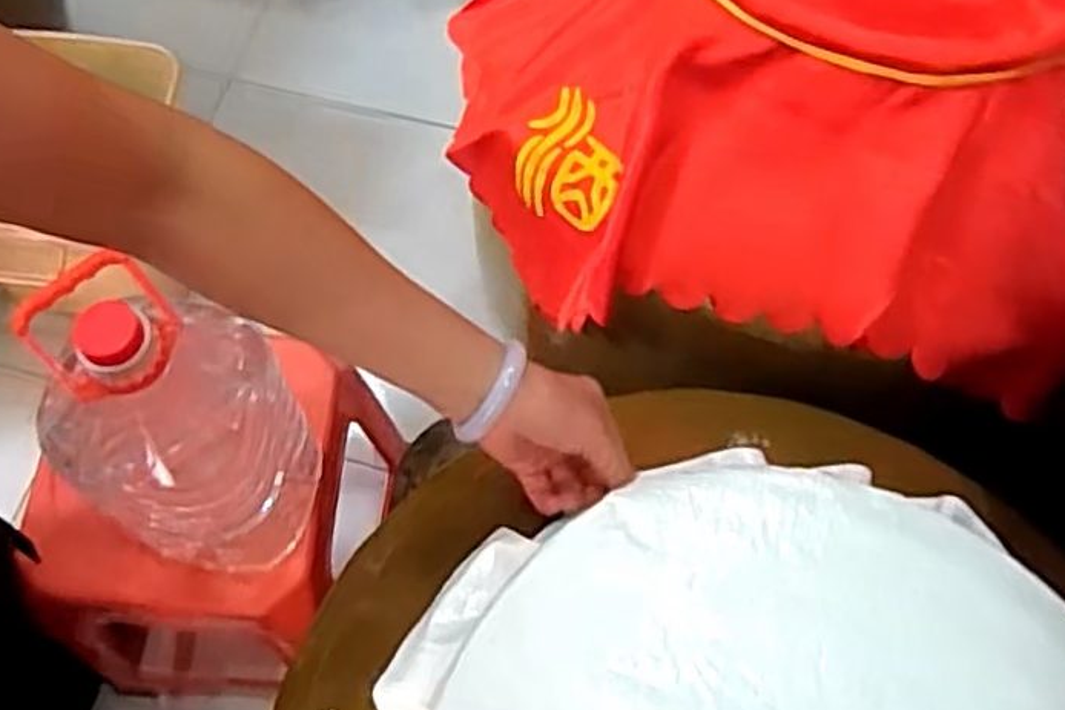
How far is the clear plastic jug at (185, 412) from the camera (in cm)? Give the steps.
Endpoints: (140, 264), (140, 546)
True span ~ 21.8 cm
Span in the image = 546 - 264 = 282 px
Focal length ~ 980 px
Depth = focal length * true span / span in the image = 980 * 21.8 / 282 = 75.8 cm
